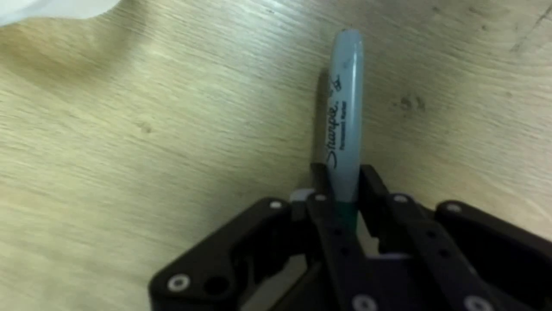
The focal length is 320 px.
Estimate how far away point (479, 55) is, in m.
0.221
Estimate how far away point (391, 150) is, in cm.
23.3
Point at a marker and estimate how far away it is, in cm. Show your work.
Pixel: (343, 113)
Edges: (326, 128), (361, 130)
Size in pixels = sqrt((361 - 326)**2 + (130 - 128)**2) = 35 px
Real size ~ 1.7 cm
Depth = focal length * real size / size in pixels = 320 * 1.7 / 35 = 15.5 cm
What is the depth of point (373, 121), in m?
0.228
